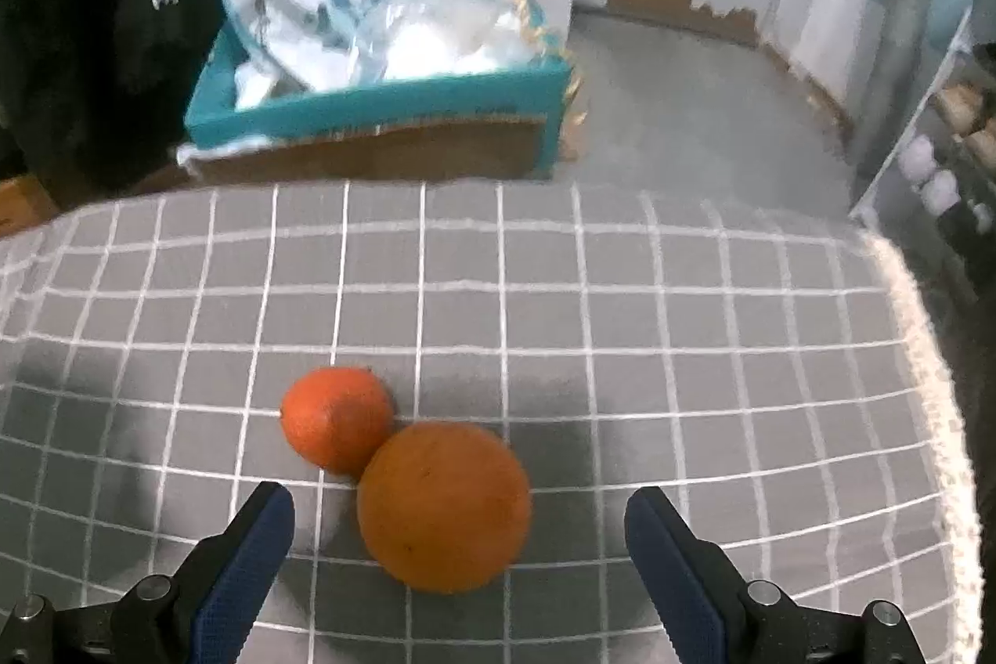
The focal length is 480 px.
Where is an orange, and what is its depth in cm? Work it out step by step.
Pixel: (441, 496)
Edges: (357, 507), (530, 507)
Apparent size = 530 - 357 = 173 px
True size: about 5.9 cm
Distance from the camera = focal length * true size / apparent size = 480 * 5.9 / 173 = 16.4 cm
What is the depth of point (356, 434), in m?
0.174
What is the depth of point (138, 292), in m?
0.235
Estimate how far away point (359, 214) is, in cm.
24.0
